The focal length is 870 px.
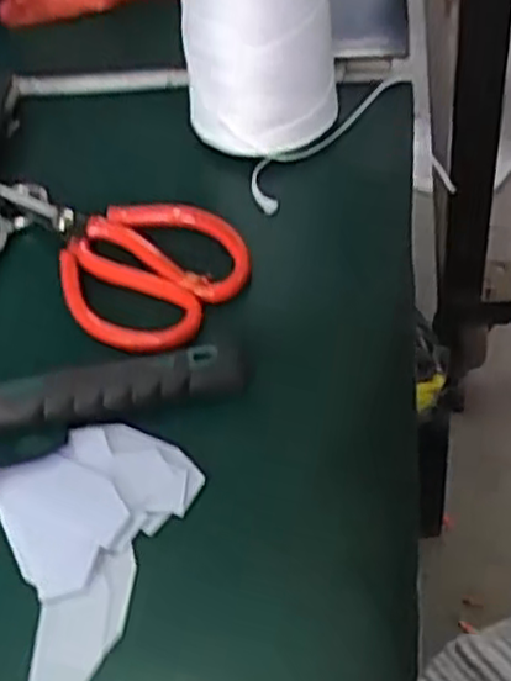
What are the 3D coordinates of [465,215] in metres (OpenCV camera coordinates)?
(0.281, -0.160, 1.197)

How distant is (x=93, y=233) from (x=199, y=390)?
12.9 cm

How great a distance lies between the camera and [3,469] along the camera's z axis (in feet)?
1.367

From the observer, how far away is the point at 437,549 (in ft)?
3.789

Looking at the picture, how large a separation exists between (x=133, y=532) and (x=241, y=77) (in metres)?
0.262

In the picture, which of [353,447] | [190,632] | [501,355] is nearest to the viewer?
[190,632]

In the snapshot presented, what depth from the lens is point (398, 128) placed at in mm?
551

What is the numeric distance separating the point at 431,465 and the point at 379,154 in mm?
598

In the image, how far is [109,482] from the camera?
1.322 ft

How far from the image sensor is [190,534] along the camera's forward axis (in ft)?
1.284

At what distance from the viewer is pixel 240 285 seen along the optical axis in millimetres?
476

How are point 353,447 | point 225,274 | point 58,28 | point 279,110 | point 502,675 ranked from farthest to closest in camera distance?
point 58,28 > point 279,110 > point 225,274 > point 353,447 > point 502,675

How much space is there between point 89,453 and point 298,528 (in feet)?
0.348

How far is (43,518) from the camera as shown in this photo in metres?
0.399

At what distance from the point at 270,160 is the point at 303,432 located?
7.20 inches

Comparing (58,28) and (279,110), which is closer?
(279,110)

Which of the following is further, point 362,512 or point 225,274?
point 225,274

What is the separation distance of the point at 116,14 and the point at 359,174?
207mm

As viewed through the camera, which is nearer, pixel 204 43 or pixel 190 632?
pixel 190 632

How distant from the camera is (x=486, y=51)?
3.144 ft

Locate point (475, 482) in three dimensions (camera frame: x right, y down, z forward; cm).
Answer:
(31.1, 20.1, 120.3)

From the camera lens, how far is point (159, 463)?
1.345 feet

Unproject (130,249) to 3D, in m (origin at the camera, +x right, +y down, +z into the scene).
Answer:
(-0.067, -0.046, 0.496)
